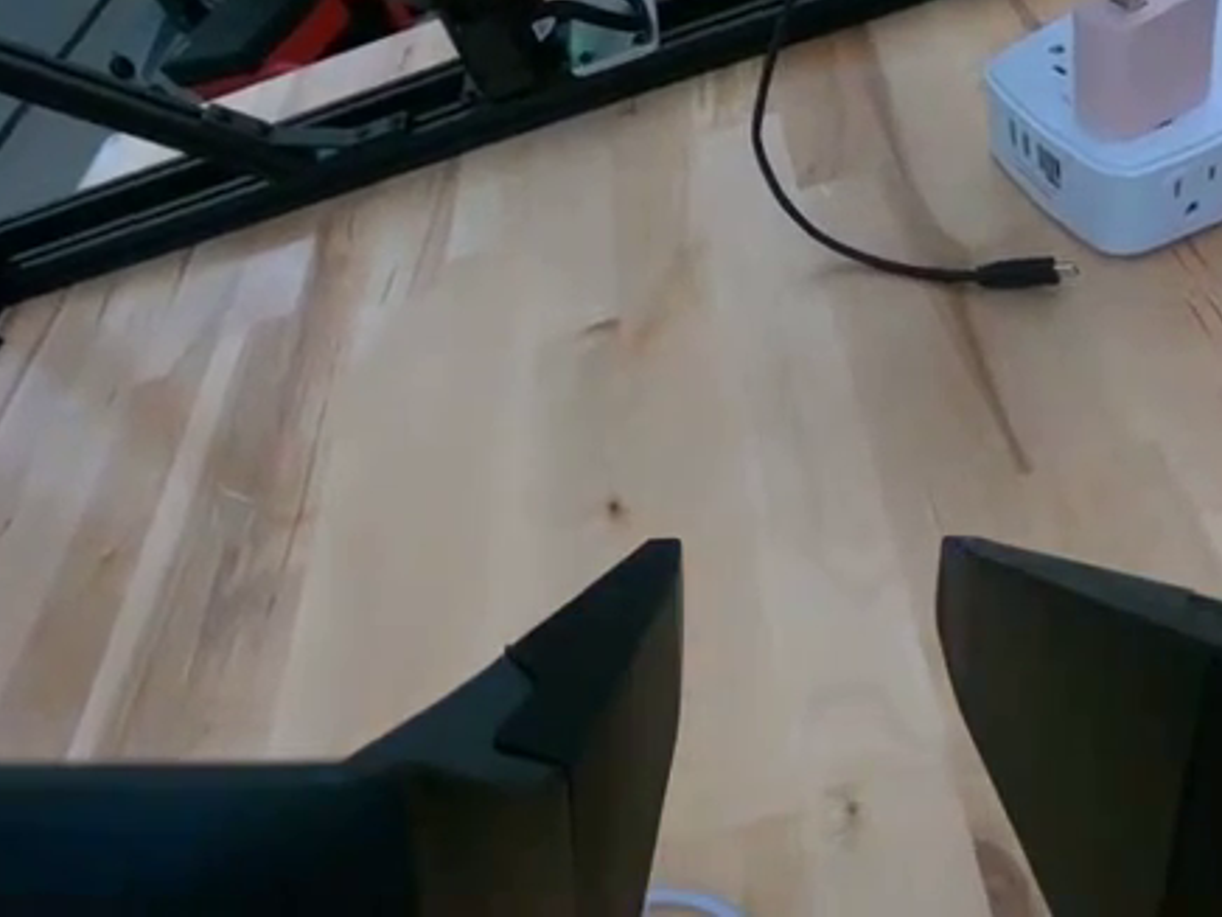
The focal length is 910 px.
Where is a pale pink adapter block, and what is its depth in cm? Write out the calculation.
Location: (1144, 51)
Endpoints: (1074, 47), (1212, 47)
Size in the image = 1212 - 1074 = 138 px
True size ≈ 4.5 cm
Depth = focal length * true size / size in the image = 910 * 4.5 / 138 = 29.7 cm
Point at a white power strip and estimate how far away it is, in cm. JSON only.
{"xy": [1139, 192], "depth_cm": 30.6}
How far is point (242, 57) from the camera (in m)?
1.866
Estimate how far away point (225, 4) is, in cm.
210.7
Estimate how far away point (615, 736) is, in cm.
6.8
